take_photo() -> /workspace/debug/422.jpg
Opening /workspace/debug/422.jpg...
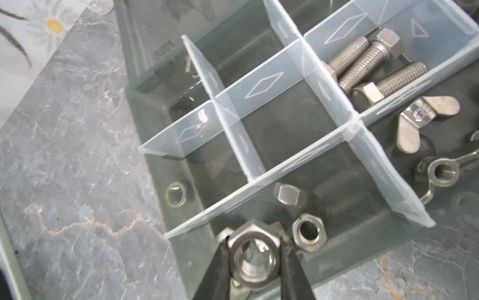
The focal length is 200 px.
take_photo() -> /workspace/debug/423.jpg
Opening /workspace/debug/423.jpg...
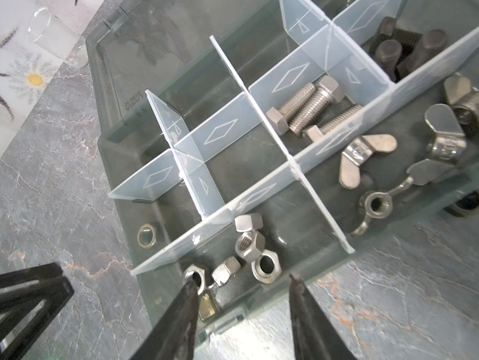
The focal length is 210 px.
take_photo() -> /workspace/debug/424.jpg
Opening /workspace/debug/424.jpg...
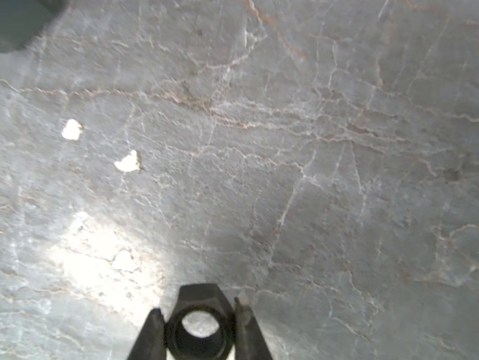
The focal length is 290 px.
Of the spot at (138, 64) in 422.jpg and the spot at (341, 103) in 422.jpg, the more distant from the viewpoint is the spot at (138, 64) in 422.jpg.
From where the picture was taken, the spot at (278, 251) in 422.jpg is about 9.0 centimetres away.
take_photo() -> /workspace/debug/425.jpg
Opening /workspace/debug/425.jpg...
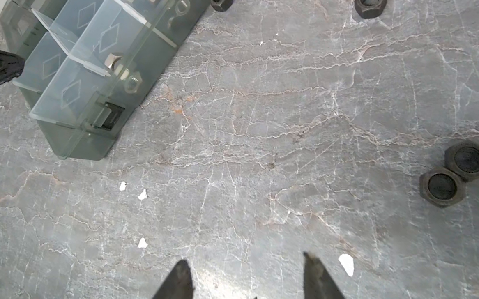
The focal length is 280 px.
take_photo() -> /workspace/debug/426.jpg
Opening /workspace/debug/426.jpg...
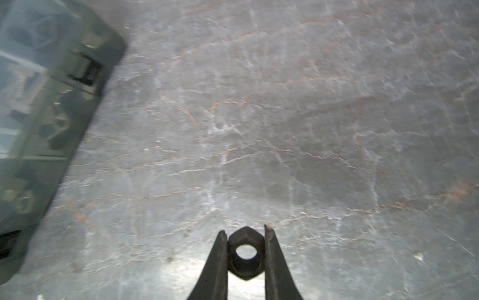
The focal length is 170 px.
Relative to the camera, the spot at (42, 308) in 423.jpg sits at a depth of 14.8 centimetres.
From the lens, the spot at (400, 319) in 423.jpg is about 15.4 centimetres away.
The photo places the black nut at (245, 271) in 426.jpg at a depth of 8.9 centimetres.
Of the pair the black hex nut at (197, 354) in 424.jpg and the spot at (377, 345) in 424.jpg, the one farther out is the spot at (377, 345) in 424.jpg.
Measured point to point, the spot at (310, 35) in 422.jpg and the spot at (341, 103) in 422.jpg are 4.9 centimetres apart.
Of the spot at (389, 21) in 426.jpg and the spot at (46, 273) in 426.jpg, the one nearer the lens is the spot at (389, 21) in 426.jpg.
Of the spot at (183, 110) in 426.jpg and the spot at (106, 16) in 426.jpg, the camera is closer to the spot at (183, 110) in 426.jpg.
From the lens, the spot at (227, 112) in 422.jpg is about 16.5 centimetres away.
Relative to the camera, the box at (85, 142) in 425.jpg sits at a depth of 28.0 centimetres.
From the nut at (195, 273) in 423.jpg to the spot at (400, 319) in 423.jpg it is 16.2 centimetres.
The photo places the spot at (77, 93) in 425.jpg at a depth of 31.0 centimetres.
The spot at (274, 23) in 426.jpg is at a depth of 17.7 centimetres.
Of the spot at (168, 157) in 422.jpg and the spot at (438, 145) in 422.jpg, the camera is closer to the spot at (438, 145) in 422.jpg.
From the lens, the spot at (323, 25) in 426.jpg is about 16.8 centimetres away.
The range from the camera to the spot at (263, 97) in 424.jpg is 12.7 centimetres.
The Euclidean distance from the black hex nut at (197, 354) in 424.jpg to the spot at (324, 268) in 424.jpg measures 6.4 centimetres.
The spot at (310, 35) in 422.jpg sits 12.8 centimetres from the camera.
